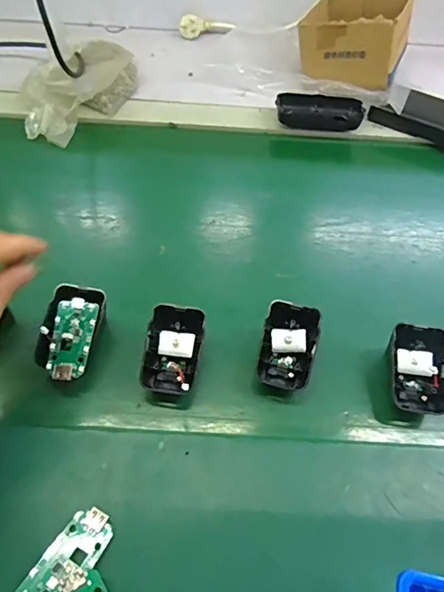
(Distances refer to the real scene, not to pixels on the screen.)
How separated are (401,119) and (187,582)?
56.4 cm

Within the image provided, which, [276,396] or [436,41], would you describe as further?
[436,41]

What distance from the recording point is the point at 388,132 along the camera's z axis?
0.580 meters

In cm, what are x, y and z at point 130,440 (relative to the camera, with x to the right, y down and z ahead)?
(-6.8, 10.7, 32.7)

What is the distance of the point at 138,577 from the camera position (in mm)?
267

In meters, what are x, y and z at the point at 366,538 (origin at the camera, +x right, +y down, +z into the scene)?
(0.096, 0.161, 0.293)

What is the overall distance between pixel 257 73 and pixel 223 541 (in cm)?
57.3

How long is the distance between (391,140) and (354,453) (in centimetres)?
42.2

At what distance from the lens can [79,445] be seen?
1.066ft

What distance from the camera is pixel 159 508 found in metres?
0.294

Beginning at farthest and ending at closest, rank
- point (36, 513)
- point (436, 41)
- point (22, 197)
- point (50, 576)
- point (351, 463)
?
point (436, 41) → point (22, 197) → point (351, 463) → point (36, 513) → point (50, 576)

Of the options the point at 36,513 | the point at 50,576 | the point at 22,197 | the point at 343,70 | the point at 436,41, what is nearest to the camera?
the point at 50,576

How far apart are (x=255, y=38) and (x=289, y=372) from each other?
1.957 feet

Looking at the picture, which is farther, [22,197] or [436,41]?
[436,41]

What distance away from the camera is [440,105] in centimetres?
58.0

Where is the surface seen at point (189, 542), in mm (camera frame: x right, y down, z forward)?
(-21, 159, 283)

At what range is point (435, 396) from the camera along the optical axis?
1.142 feet

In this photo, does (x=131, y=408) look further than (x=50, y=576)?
Yes

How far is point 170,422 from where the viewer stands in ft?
1.101

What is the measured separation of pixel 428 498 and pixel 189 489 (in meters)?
0.167

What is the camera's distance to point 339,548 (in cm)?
28.8

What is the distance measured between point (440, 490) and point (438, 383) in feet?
0.264

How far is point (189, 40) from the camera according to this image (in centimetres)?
72.9
